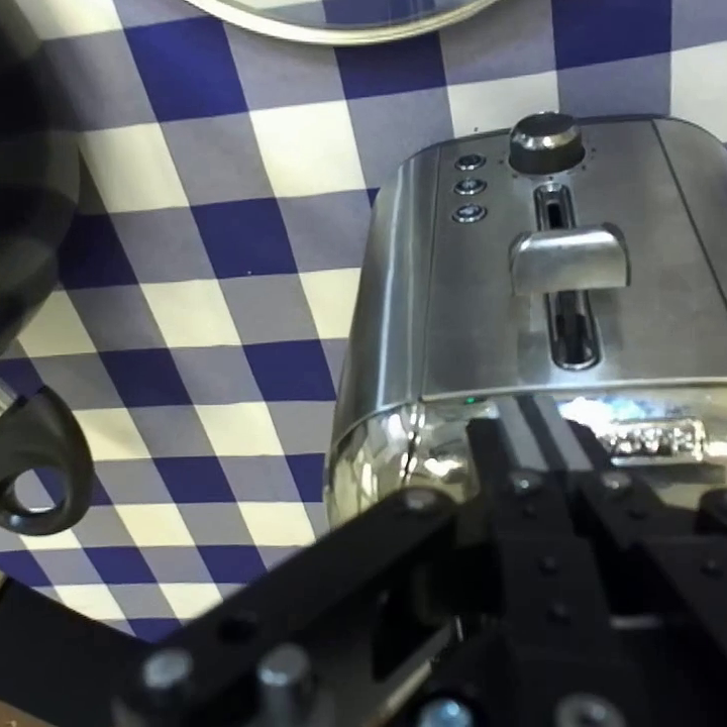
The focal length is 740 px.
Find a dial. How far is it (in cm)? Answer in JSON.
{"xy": [547, 149], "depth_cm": 25.3}
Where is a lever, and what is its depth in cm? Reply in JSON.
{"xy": [568, 260], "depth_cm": 19.8}
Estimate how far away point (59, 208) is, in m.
0.317
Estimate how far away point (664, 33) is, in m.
0.285
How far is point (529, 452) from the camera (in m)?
0.143
